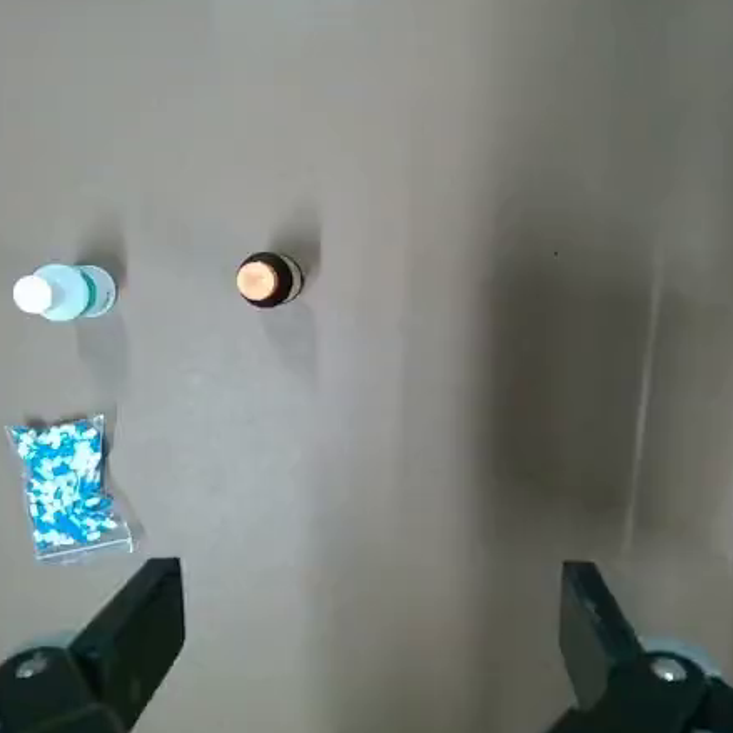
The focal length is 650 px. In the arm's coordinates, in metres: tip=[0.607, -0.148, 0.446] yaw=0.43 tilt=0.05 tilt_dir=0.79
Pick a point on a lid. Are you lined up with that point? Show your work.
Lid: at (34, 298)
Where the gripper would land: (385, 364)
Error right in the image ≈ -0.265 m
Error up in the image ≈ 0.064 m
Image right, in the arm's axes = (cos(yaw), sin(yaw)) = (cos(0.43), sin(0.43)) = (0.909, 0.417)
Image up, in the arm's axes = (-sin(yaw), cos(yaw)) = (-0.417, 0.909)
Move = error right × image right + error up × image up = -0.265 × (0.909, 0.417) + 0.064 × (-0.417, 0.909) = (-0.268, -0.052) m
New position = tip + move = (0.607, -0.148) + (-0.268, -0.052) = (0.339, -0.200) m
Length of the move = √((-0.268)² + (-0.052)²) = 0.273 m
Lined up (within 0.02 m)? 0.273 ≥ 0.02, so no
